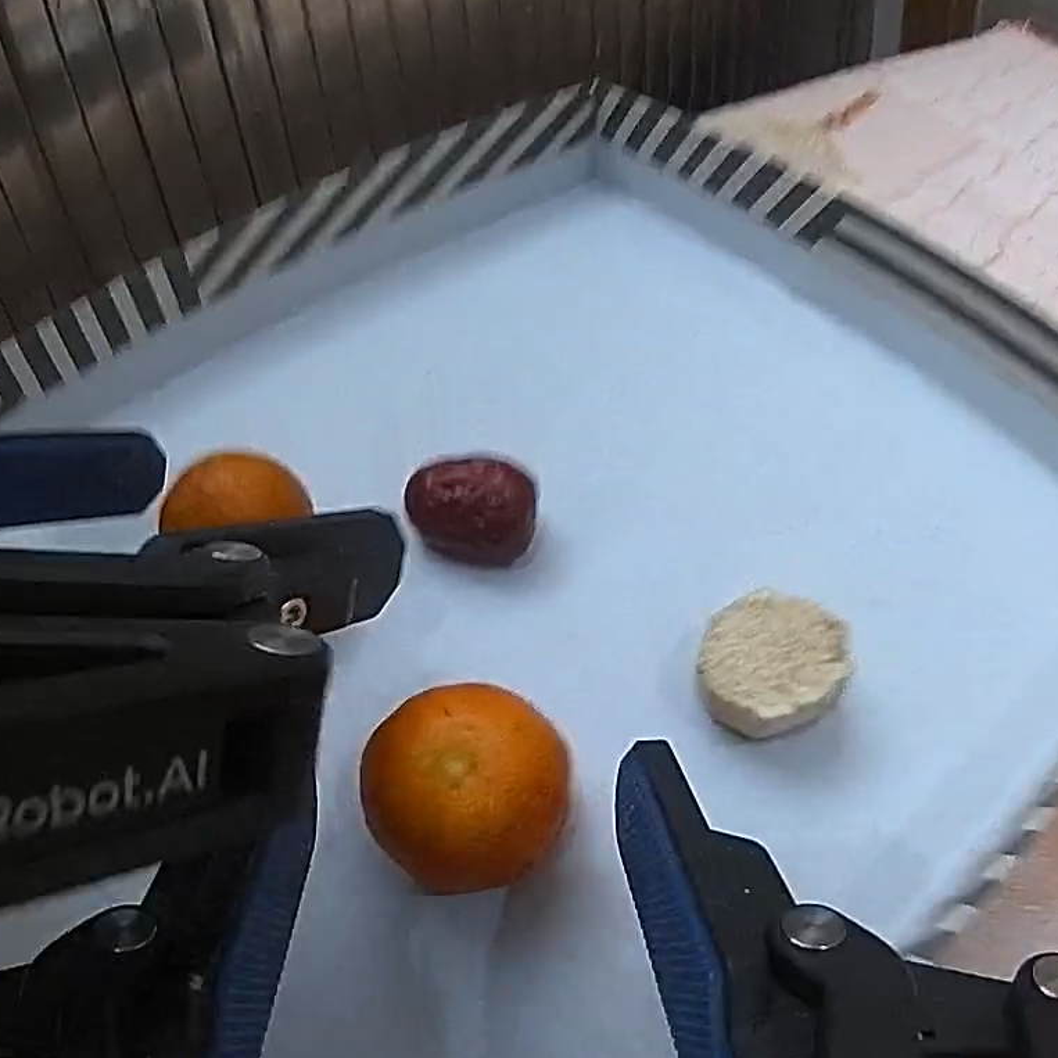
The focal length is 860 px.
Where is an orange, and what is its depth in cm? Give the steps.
Pixel: (463, 775)
Opposite edges: (393, 713), (540, 860)
Size in the image = √((540 - 393)² + (860 - 713)²) = 208 px
Actual size ≈ 3.2 cm
Depth = focal length × actual size / size in the image = 860 × 3.2 / 208 = 13.2 cm
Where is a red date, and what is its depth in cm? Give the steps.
Pixel: (472, 512)
Opposite edges: (405, 506), (536, 514)
Size in the image = √((536 - 405)² + (514 - 506)²) = 131 px
Actual size ≈ 2.6 cm
Depth = focal length × actual size / size in the image = 860 × 2.6 / 131 = 17.1 cm
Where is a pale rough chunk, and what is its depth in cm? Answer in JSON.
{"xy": [773, 656], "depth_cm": 14.0}
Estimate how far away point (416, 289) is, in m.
0.242
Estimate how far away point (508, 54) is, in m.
0.396
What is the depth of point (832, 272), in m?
0.211
